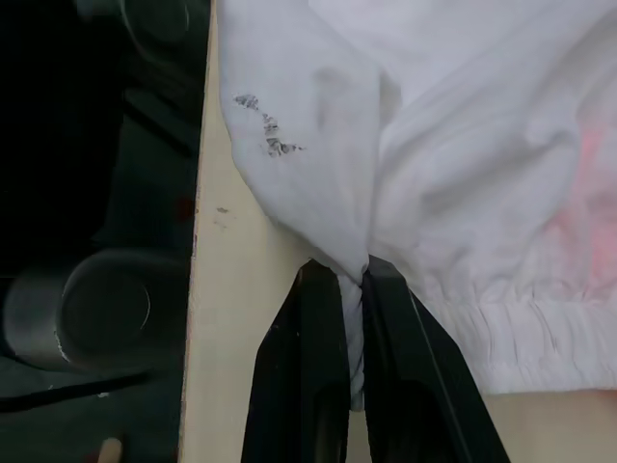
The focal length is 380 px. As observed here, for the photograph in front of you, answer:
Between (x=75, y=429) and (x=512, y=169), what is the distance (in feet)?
3.203

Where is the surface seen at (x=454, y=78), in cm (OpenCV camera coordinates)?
(4.3, -4.4, 10.9)

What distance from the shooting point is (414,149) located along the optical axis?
103 millimetres

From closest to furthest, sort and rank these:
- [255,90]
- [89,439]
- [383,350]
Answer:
[383,350], [255,90], [89,439]

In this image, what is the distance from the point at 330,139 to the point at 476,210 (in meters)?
0.049

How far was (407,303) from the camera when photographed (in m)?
0.072

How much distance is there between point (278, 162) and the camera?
0.081m

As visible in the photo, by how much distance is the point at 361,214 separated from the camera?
8.5cm

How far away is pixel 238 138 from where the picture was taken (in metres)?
0.083

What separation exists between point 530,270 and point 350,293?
0.060 meters

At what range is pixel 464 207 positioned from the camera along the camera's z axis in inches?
4.14

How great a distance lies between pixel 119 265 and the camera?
0.930ft

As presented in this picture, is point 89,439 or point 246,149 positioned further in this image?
point 89,439

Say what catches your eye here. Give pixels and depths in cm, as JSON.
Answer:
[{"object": "gathered waistband", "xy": [521, 327], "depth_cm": 10.0}]

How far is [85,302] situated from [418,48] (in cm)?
26.2

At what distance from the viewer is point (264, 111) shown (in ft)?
0.283

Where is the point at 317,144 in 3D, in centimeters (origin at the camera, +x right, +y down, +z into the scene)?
(0.3, -1.9, 8.5)

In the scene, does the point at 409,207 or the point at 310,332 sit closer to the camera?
the point at 310,332
